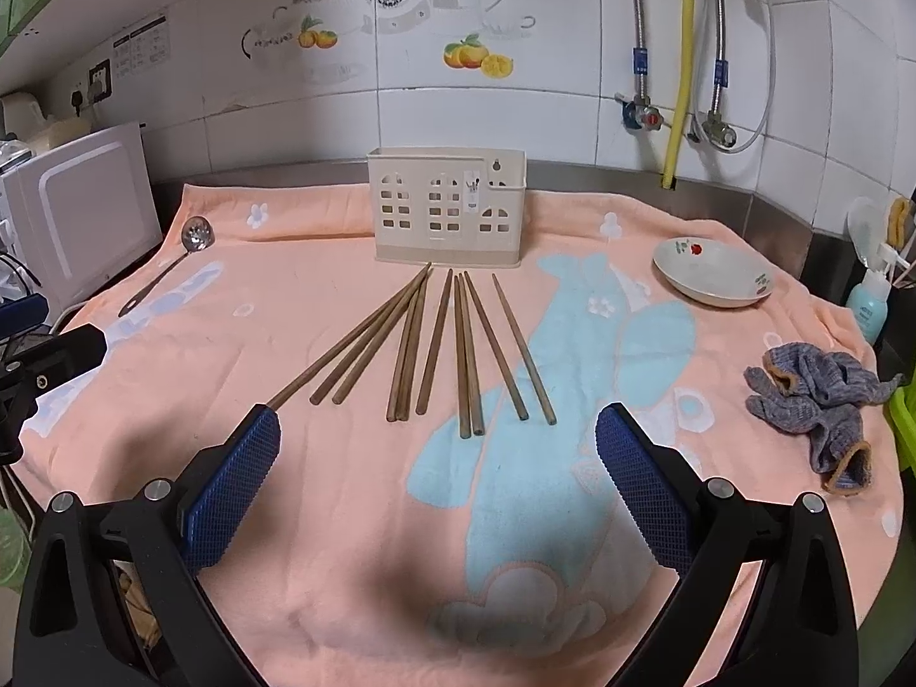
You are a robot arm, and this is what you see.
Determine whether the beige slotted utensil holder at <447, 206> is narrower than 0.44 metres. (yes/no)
yes
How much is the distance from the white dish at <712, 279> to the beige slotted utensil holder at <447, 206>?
about 0.378 metres
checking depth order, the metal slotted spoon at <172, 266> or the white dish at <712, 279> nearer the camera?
the white dish
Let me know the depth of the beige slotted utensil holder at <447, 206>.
about 0.460 metres
